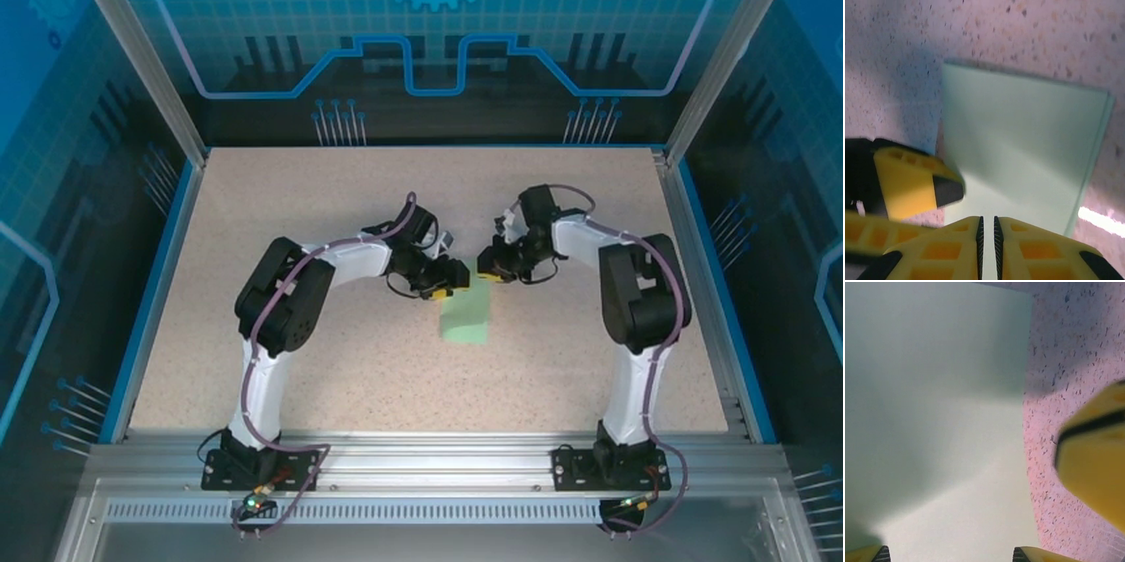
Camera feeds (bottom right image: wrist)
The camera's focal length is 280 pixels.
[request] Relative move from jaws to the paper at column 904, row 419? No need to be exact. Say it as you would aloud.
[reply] left one centimetre, up four centimetres, forward one centimetre
